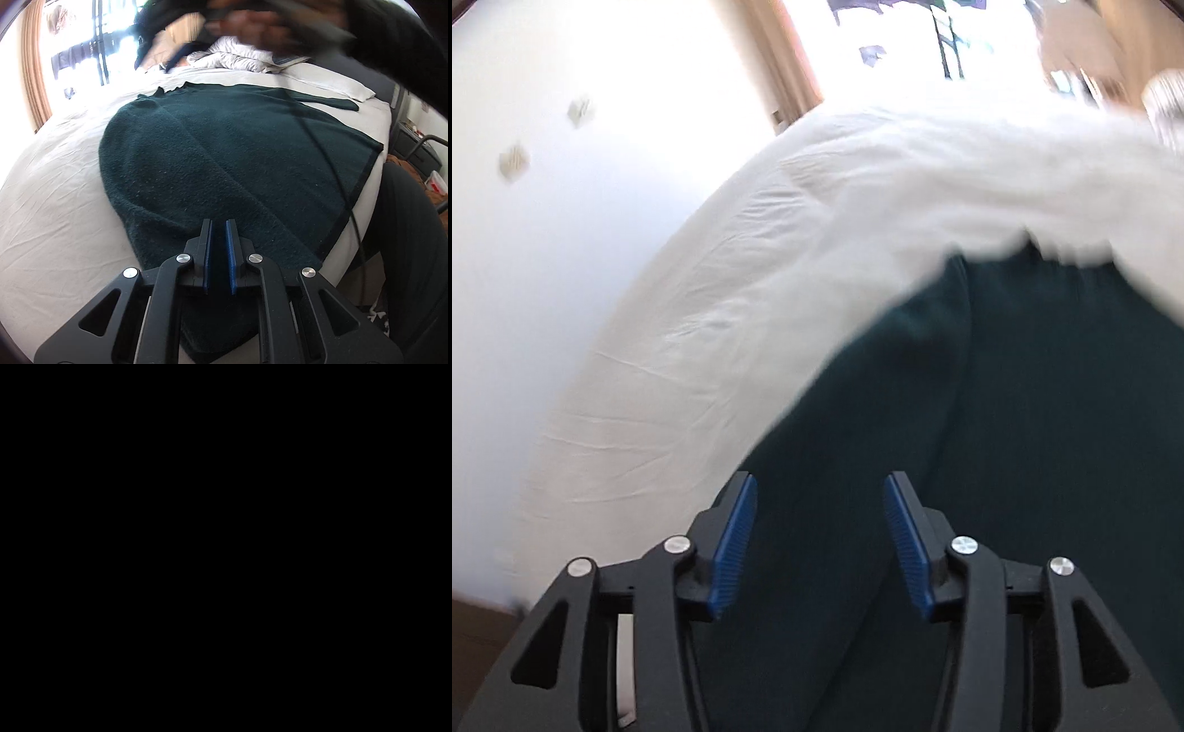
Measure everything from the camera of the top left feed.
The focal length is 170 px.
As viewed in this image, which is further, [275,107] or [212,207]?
[275,107]

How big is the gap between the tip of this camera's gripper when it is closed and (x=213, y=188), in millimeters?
47

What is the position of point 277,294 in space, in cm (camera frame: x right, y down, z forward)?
(2.3, 4.6, 5.5)

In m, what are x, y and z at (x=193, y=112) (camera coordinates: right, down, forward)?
(-0.054, -0.137, 0.329)

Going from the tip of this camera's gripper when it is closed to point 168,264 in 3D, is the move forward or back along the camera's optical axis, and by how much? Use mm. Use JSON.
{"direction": "back", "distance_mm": 58}

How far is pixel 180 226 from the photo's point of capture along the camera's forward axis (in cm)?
13.8

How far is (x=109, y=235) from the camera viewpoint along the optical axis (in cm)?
13.9

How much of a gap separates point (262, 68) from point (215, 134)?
3.675 feet

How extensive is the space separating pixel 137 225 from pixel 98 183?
11.7 cm

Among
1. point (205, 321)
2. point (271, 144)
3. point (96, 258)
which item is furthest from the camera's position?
point (271, 144)

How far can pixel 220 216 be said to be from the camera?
0.483 ft

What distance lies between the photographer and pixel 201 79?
0.760m

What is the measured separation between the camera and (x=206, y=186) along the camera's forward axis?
0.562 feet

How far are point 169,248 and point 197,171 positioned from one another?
0.090m

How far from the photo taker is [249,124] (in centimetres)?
28.5

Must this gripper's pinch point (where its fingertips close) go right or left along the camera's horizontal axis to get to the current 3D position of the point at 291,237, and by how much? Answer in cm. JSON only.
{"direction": "right", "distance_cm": 6.4}

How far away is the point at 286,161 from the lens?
0.216 meters

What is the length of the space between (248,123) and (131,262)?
0.270 meters

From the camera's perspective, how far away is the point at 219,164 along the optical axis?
0.209 m

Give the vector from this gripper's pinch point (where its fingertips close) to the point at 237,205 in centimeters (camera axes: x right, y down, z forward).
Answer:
(1.6, -1.2, 2.6)

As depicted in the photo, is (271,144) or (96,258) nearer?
(96,258)

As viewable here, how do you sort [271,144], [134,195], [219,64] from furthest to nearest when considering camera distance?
1. [219,64]
2. [271,144]
3. [134,195]

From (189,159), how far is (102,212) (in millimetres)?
120

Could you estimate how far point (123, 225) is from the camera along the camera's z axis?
5.86 inches

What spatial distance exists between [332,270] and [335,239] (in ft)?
0.110

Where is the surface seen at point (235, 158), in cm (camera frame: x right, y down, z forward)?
(1.9, -2.7, 21.8)
